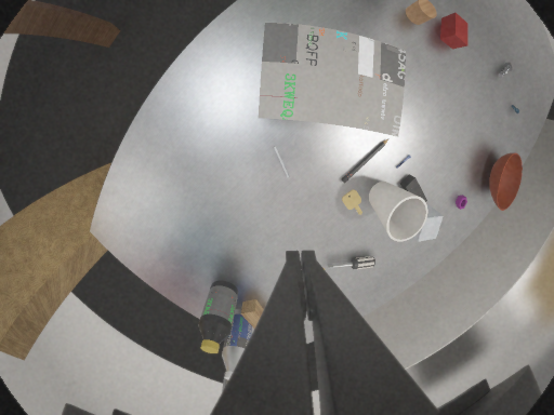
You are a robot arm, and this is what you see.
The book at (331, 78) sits 20.2 centimeters from the camera.
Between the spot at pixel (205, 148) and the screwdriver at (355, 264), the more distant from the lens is the screwdriver at (355, 264).
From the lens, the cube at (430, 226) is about 27.2 centimeters away.
